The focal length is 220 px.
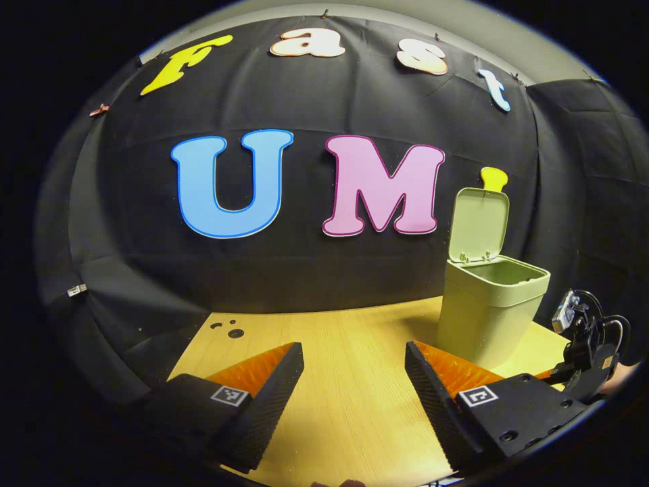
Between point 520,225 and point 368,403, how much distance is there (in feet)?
3.160

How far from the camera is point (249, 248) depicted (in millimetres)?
572

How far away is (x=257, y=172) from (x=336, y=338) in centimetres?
54.8

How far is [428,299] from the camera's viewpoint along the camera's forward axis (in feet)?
2.345

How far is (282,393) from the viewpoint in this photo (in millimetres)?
94

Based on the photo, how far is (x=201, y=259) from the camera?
0.565 meters

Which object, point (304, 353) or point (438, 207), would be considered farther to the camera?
point (438, 207)

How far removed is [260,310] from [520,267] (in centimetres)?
76.9

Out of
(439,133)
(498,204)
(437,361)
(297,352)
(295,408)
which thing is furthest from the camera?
(439,133)

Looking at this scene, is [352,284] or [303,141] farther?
[352,284]

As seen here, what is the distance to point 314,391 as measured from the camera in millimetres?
356

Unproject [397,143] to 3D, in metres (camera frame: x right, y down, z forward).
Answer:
(0.197, -0.325, 0.525)

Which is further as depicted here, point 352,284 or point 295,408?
point 352,284

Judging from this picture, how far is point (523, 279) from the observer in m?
0.344

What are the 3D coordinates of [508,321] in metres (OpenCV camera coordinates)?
(0.344, 0.169, 0.275)

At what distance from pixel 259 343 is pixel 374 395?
347mm

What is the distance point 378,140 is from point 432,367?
592 millimetres

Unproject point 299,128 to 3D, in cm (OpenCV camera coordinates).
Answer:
(-7.5, -34.1, 49.1)

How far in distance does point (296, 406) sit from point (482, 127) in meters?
1.088

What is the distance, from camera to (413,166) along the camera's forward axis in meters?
0.544

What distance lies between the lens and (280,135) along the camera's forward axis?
48.9 cm

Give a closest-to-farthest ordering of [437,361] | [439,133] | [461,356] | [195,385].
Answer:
1. [195,385]
2. [437,361]
3. [461,356]
4. [439,133]

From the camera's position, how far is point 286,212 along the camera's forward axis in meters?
0.552
